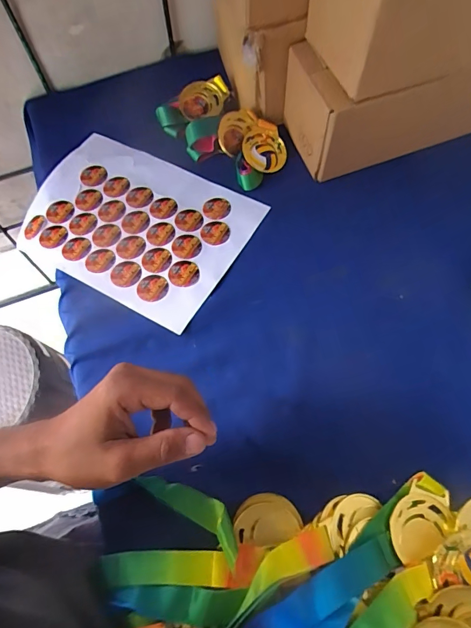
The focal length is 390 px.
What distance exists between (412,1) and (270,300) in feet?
0.995

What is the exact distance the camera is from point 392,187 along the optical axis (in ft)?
1.658

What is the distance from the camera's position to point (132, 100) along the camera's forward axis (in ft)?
2.035

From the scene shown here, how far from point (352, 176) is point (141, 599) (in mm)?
522

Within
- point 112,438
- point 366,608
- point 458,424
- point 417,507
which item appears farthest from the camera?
point 458,424

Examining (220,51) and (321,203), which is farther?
(220,51)

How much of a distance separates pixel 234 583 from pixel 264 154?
1.604ft

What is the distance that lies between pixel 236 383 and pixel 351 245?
8.72 inches

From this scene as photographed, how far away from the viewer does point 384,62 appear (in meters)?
0.384

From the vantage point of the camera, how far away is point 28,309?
140.7 centimetres

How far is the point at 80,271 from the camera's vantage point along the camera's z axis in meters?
0.481

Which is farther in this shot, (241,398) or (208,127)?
(208,127)

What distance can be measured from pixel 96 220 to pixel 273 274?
0.810ft

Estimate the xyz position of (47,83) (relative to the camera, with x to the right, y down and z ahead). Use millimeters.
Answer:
(-306, -375, 635)

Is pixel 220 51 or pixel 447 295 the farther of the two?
pixel 220 51

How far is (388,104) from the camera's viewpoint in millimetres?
440

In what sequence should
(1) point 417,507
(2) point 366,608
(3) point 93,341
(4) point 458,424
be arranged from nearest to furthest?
(2) point 366,608, (1) point 417,507, (4) point 458,424, (3) point 93,341

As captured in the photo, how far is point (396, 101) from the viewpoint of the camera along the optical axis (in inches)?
17.28

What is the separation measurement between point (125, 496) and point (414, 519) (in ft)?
0.863

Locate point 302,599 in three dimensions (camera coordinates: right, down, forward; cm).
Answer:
(5.2, 22.2, 30.9)

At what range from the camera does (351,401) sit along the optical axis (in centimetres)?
40.7

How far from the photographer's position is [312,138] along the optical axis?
48.7 cm

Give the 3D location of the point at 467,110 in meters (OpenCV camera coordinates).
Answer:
(0.291, -0.256, 0.486)
